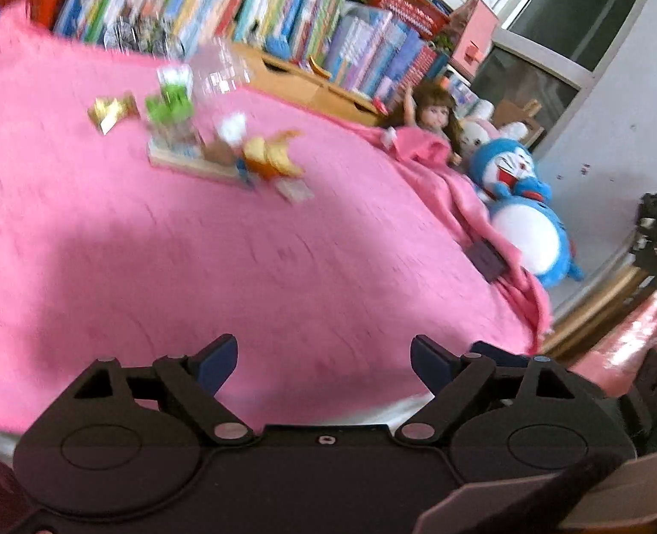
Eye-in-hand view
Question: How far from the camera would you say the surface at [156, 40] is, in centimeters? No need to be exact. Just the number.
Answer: 44

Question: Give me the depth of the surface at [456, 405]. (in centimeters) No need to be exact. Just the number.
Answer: 7

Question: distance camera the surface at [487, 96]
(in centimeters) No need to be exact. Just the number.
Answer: 85

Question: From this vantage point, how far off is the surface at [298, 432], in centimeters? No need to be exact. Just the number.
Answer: 6

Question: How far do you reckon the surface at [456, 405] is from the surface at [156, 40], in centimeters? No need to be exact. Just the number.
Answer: 71

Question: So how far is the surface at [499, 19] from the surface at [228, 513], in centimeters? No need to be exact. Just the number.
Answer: 124

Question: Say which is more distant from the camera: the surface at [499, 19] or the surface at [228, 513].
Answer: surface at [499, 19]

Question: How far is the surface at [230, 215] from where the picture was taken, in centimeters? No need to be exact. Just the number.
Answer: 26

